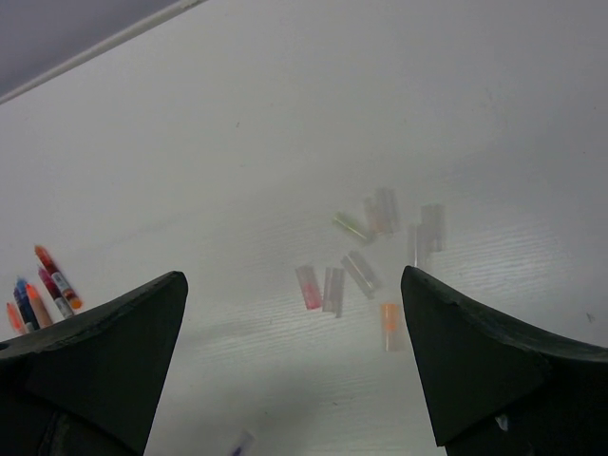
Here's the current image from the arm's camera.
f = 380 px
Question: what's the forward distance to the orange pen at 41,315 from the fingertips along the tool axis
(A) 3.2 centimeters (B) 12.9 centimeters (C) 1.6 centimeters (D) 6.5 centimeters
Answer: B

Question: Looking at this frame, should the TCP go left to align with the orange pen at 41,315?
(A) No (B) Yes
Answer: B

